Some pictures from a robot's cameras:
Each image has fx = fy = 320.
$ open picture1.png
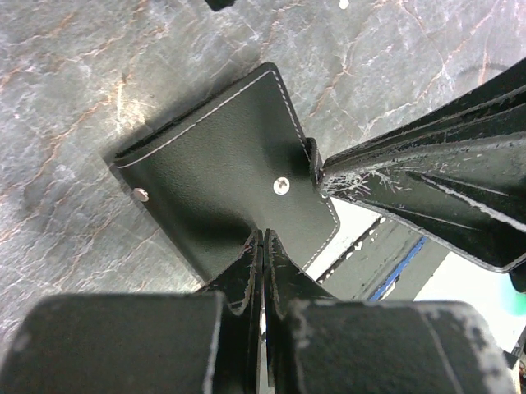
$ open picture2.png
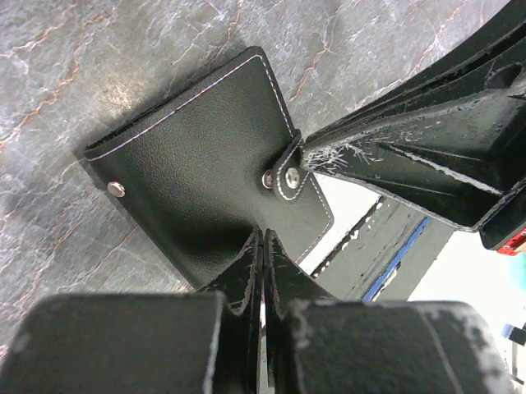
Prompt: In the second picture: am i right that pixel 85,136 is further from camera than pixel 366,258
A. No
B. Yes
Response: A.

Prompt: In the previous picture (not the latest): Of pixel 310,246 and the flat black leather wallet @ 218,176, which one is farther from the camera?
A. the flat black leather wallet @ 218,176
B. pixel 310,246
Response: B.

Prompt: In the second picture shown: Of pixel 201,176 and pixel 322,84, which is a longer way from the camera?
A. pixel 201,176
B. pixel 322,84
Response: B.

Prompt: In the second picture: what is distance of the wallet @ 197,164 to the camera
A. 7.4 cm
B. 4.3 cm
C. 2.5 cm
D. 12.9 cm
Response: D.

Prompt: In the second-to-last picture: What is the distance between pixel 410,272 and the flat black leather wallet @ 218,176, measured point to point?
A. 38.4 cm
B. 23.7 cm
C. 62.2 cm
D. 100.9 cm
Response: B.

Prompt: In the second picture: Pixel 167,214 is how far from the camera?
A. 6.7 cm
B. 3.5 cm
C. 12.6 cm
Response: C.

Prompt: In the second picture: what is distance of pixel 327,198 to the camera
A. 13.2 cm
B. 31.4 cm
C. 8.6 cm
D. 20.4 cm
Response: D.

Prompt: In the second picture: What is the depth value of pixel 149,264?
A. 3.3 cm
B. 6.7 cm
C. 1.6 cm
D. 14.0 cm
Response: D.

